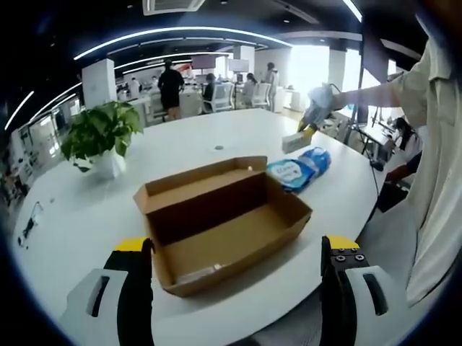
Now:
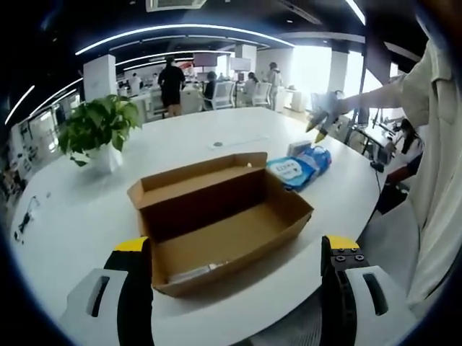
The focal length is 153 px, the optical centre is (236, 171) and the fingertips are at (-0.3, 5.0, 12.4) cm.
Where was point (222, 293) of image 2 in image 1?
[227, 292]
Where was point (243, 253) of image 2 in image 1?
[246, 254]
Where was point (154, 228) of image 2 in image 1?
[160, 231]
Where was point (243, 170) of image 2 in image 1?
[244, 174]
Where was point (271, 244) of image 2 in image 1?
[272, 245]
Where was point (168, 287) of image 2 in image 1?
[176, 287]
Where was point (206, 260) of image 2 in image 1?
[211, 261]
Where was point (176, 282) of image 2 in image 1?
[183, 282]
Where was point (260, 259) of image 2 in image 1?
[263, 259]
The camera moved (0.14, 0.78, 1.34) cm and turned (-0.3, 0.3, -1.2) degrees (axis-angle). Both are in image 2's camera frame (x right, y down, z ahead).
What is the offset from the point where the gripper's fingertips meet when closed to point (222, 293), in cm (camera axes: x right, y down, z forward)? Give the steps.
In image 1: (227, 292)
Lens distortion: too large to triangulate
Depth by eye ≈ 19.9 cm
Right of the camera ≈ -2.4 cm
Down from the camera ≈ 21.0 cm
Offset = (right, down, depth) - fingertips = (-2.4, 21.0, 19.9) - (-0.3, 5.0, 12.4) = (-2.1, 16.0, 7.5) cm
Would the fingertips close on that exact spot? no
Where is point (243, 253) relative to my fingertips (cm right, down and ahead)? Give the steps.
In image 1: (246, 254)
Lens distortion: too large to triangulate
Depth by eye ≈ 26.7 cm
Right of the camera ≈ 1.3 cm
Down from the camera ≈ 15.9 cm
Offset = (right, down, depth) - fingertips = (1.3, 15.9, 26.7) - (-0.3, 5.0, 12.4) = (1.6, 10.9, 14.3) cm
Would the fingertips close on that exact spot? no
